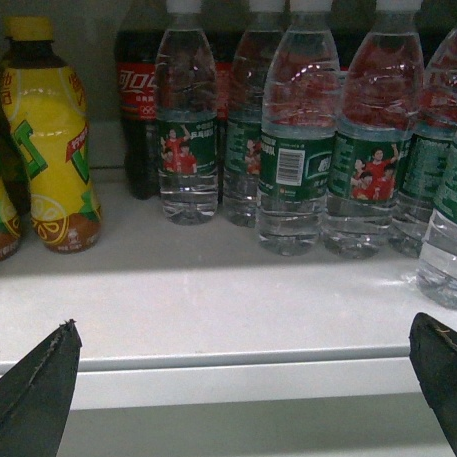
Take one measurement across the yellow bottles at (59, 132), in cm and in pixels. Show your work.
Physical size: about 6.3 cm
Edge pixels: (12, 139), (88, 128)
Size in pixels = sqrt((88 - 12)^2 + (139 - 128)^2) = 77 px
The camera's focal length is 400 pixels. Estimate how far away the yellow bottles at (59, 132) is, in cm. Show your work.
Distance from the camera = focal length * physical size / size in pixels = 400 * 6.3 / 77 = 32.7 cm
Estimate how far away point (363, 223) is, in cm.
36.5
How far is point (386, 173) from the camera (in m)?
0.337
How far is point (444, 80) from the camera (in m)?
0.314
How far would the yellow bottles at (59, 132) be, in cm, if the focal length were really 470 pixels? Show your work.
Distance from the camera = focal length * physical size / size in pixels = 470 * 6.3 / 77 = 38.5 cm
